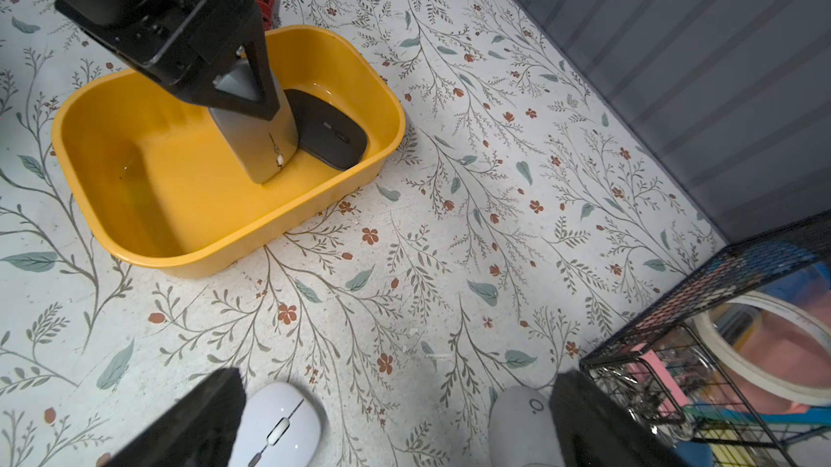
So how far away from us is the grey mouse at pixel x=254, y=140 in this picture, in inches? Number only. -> 10.4
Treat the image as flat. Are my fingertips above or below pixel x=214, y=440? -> above
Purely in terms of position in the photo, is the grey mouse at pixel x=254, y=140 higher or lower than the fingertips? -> higher
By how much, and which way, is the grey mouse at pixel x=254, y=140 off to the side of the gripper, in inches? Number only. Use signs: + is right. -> -4.7
